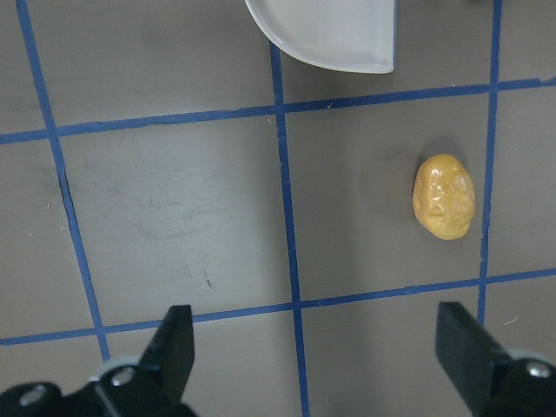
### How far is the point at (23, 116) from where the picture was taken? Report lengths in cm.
Somewhere near 41.4 cm.

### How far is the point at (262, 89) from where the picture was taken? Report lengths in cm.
Somewhere near 42.8 cm.

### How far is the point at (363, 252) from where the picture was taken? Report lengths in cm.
Somewhere near 48.9 cm.

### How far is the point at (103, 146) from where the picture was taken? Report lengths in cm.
Somewhere near 42.9 cm.

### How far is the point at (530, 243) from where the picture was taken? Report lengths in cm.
Somewhere near 50.7 cm.

